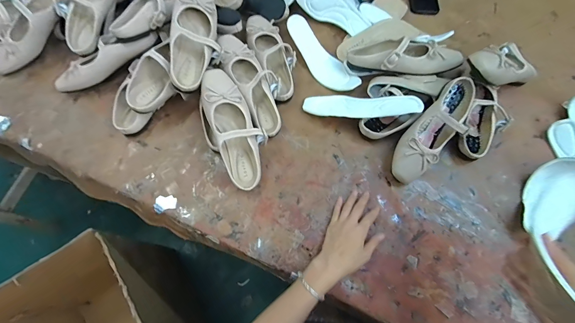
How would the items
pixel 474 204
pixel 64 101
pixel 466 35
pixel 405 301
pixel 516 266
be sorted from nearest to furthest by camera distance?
pixel 516 266 < pixel 405 301 < pixel 474 204 < pixel 64 101 < pixel 466 35

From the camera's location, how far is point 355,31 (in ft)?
2.261

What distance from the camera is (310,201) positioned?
548 millimetres

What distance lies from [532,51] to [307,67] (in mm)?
857

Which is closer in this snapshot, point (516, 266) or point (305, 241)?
point (516, 266)

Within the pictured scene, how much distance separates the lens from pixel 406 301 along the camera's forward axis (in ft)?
1.572

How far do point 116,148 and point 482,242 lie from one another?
2.490ft

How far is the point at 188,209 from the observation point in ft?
1.768

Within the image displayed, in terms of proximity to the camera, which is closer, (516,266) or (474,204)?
(516,266)

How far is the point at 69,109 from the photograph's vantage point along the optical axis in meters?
0.632

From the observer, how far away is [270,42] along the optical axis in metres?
0.670

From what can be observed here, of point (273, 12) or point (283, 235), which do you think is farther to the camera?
point (273, 12)

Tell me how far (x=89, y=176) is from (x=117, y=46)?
0.926 feet

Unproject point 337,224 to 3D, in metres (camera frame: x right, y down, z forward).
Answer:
(0.092, 0.116, 0.500)

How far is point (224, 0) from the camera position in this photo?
706 mm

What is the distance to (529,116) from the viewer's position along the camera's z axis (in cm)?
61.6

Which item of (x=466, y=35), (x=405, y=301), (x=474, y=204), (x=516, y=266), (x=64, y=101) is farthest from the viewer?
(x=466, y=35)

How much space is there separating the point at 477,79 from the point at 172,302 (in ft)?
3.752

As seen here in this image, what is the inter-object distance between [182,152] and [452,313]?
1.944ft

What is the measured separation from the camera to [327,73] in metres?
0.654

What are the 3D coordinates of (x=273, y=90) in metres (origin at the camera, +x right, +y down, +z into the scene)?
(-0.031, -0.153, 0.586)

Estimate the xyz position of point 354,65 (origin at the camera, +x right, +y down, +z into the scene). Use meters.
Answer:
(0.154, -0.221, 0.631)

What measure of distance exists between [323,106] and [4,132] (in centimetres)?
69.2
